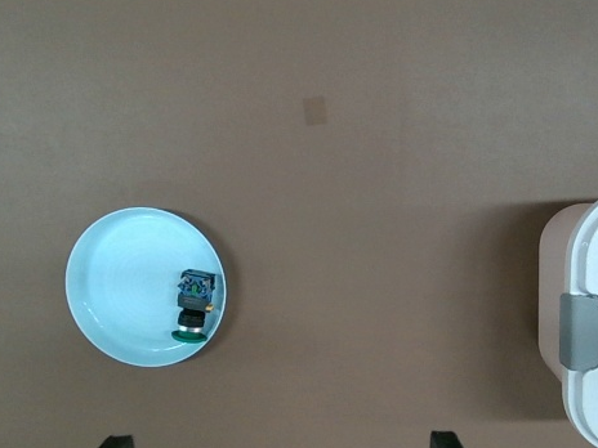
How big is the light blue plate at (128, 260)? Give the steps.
Real span ≈ 18.3 cm
Opposite edges: (145, 207), (145, 366)
Span in the image = 366 - 207 = 159 px
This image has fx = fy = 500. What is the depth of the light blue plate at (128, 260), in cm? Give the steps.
Distance from the camera = focal length · real span / span in the image = 500 · 18.3 / 159 = 57.5 cm
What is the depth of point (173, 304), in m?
0.577
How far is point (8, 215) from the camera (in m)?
0.576
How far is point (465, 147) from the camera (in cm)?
54.2
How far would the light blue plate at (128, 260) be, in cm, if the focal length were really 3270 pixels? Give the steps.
Distance from the camera = focal length · real span / span in the image = 3270 · 18.3 / 159 = 376.4 cm
